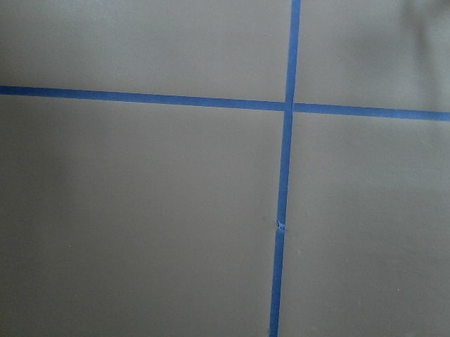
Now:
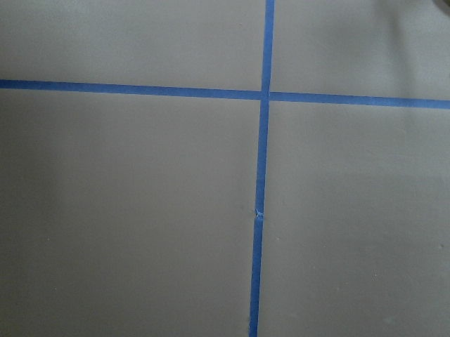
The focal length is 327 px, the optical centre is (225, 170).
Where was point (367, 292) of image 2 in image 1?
[389, 307]
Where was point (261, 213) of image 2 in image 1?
[283, 224]
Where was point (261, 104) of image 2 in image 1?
[285, 115]
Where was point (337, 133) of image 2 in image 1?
[362, 145]
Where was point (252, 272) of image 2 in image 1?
[272, 283]
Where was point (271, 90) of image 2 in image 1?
[295, 101]
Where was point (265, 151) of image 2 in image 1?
[288, 162]
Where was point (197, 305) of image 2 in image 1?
[217, 315]
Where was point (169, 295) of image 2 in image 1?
[188, 305]
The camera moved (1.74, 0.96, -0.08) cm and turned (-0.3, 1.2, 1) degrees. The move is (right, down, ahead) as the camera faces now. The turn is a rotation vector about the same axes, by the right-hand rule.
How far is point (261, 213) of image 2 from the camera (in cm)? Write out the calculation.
Same point in image 1: (283, 224)
Lens distortion: small
Without the rotation = (283, 224) rotated by (0.3, -1.2, -1) degrees = (277, 221)
Shift in x = 277 − 261 = 16 px
Pixels from centre = 277 − 225 = 52 px
Depth = (focal length × move right − pixels from centre × move ahead) ÷ shift = (327 × 1.74 − 52 × (-0.08)) ÷ 16 = (568.98 − (-4.16)) ÷ 16 = 573.14 ÷ 16 = 35.8 cm
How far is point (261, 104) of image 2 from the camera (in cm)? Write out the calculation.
Same point in image 1: (285, 115)
Lens distortion: small
Without the rotation = (285, 115) rotated by (0.3, -1.2, -1) degrees = (277, 112)
Shift in x = 277 − 261 = 16 px
Pixels from centre = 277 − 225 = 52 px
Depth = (focal length × move right − pixels from centre × move ahead) ÷ shift = (327 × 1.74 − 52 × (-0.08)) ÷ 16 = (568.98 − (-4.16)) ÷ 16 = 573.14 ÷ 16 = 35.8 cm
